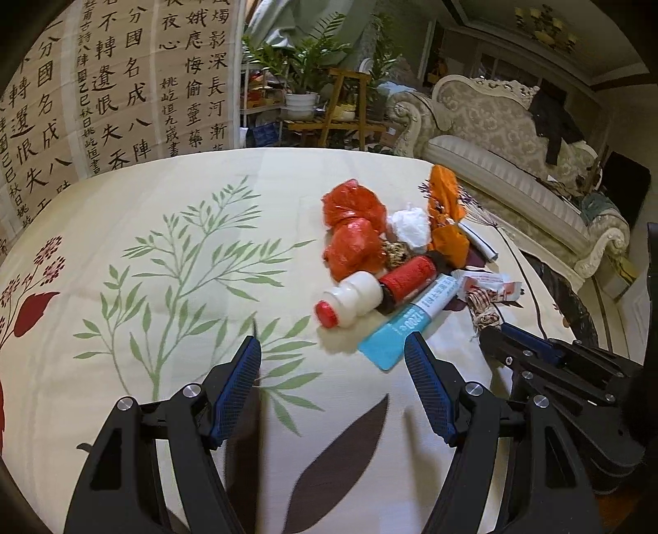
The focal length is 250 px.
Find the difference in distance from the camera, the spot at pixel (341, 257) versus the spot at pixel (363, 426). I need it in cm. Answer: 6.1 cm
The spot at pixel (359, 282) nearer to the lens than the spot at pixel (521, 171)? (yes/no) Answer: yes
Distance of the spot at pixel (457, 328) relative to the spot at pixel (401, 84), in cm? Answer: 361.1 cm
